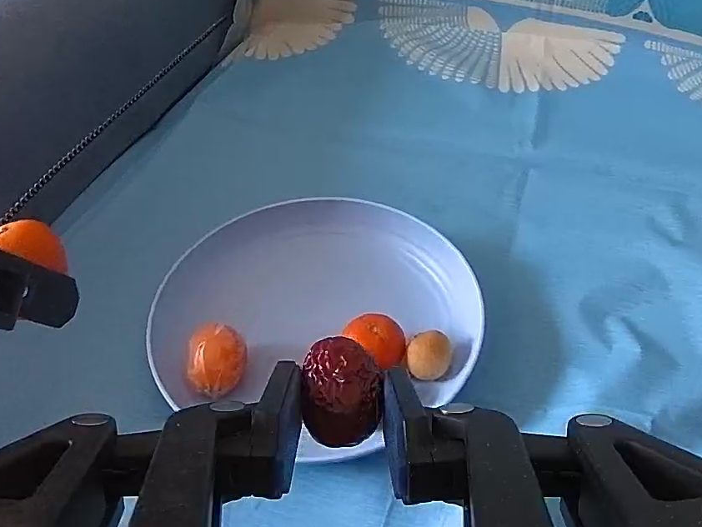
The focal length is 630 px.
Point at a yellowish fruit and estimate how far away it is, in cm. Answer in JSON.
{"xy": [429, 350], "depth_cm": 33.3}
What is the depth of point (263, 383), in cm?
34.4
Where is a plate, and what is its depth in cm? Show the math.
Position in the image: (286, 271)
Edge pixels: (152, 304), (482, 301)
Apparent size = sqrt((482 - 152)**2 + (304 - 301)**2) = 330 px
Real size ~ 19.7 cm
Depth = focal length * real size / apparent size = 630 * 19.7 / 330 = 37.6 cm
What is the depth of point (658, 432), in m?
0.29
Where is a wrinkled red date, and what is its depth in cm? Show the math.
Position in the image: (341, 380)
Edge pixels: (341, 446), (343, 337)
Apparent size = sqrt((343 - 341)**2 + (446 - 337)**2) = 109 px
Real size ~ 2.4 cm
Depth = focal length * real size / apparent size = 630 * 2.4 / 109 = 13.9 cm
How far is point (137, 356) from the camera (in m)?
0.36
